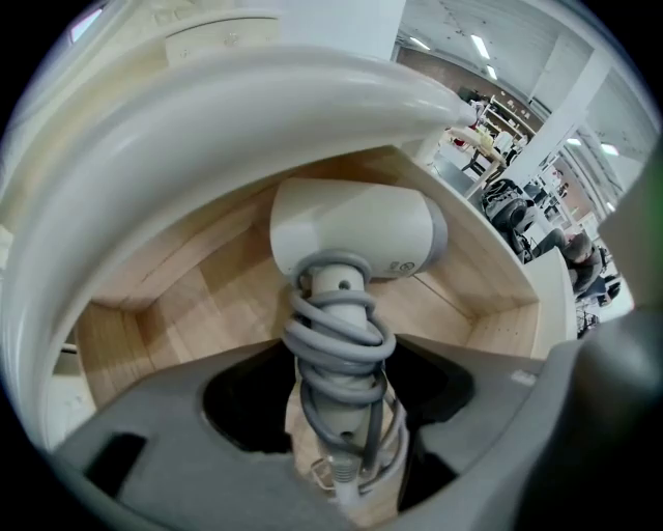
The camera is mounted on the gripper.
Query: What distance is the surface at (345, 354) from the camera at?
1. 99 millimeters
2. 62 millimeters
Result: 2
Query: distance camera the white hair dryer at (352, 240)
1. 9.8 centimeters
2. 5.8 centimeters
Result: 1
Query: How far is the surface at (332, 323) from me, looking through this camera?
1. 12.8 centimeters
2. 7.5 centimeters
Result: 2
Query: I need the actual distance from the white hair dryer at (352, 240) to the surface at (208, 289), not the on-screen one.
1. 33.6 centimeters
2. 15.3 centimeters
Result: 2
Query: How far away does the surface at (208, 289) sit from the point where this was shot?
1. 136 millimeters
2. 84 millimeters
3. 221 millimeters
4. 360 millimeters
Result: 1
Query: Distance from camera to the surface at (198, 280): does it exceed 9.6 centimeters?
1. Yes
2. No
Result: 1
